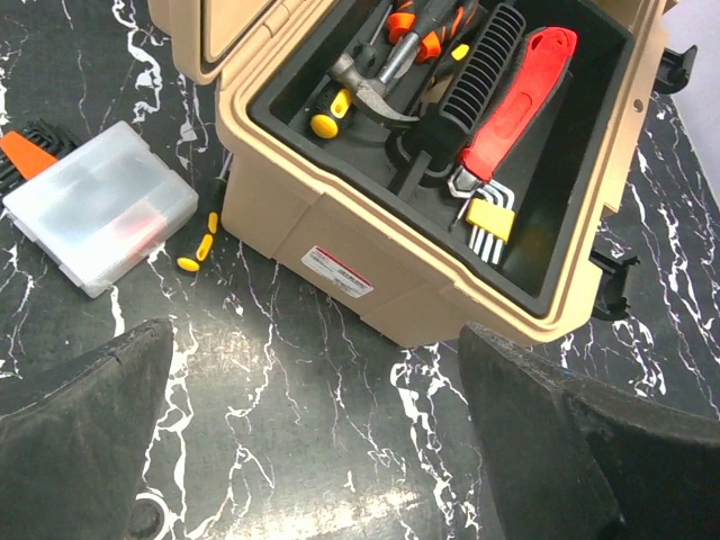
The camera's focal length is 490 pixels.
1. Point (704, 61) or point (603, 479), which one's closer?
Point (603, 479)
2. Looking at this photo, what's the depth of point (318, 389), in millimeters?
397 millimetres
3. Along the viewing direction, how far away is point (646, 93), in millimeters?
393 millimetres
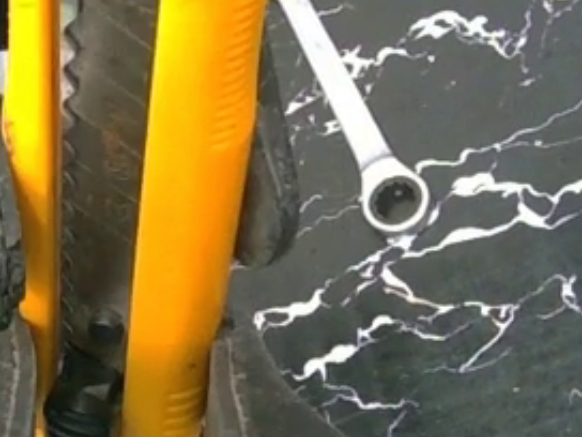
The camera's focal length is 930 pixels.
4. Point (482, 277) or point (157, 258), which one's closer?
Point (157, 258)
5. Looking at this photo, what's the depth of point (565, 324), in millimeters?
454 millimetres
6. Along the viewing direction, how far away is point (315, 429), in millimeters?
94 millimetres
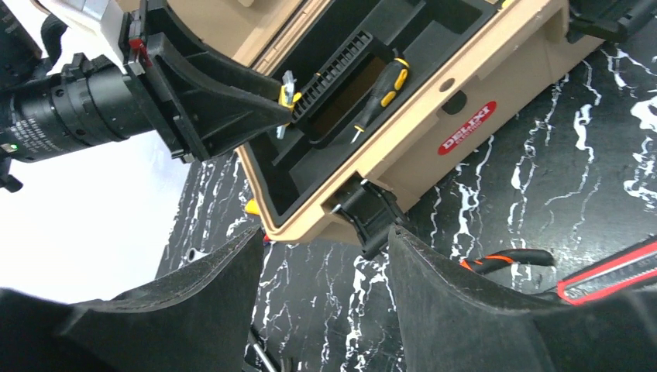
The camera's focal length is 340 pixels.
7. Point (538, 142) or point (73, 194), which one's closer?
Point (538, 142)
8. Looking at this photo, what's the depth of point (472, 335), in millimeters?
62 millimetres
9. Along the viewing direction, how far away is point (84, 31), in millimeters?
190 millimetres
